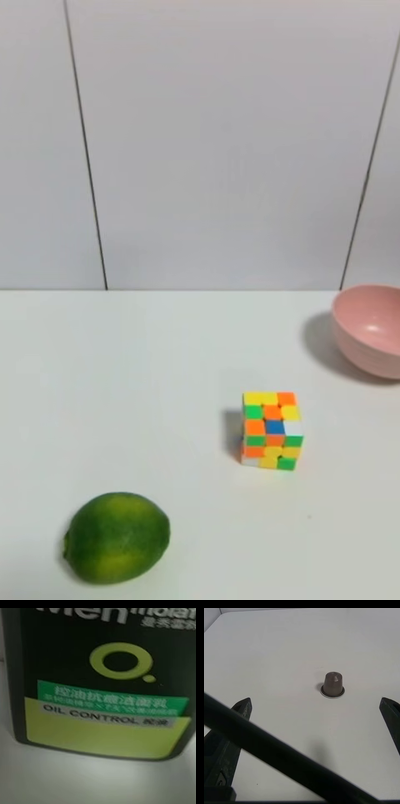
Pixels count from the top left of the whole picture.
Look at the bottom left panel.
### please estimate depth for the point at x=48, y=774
168 mm

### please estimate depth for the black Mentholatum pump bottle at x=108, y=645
109 mm

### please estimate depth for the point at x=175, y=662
113 mm

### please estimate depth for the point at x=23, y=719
146 mm

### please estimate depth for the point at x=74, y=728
148 mm

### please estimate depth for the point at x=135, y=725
143 mm

